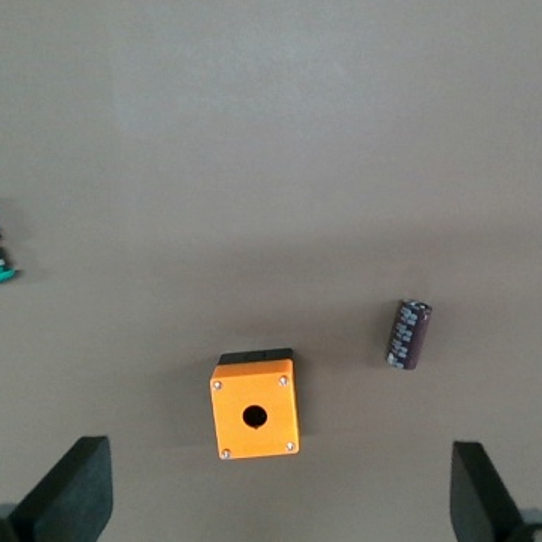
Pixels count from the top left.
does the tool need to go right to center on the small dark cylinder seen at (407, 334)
yes
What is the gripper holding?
Nothing, it's open and empty
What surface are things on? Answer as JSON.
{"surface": "plain, smooth grey surface"}
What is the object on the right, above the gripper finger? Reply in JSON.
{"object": "small dark cylinder with light markings, like a capacitor"}
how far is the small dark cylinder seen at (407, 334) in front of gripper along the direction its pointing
about 0.38 metres
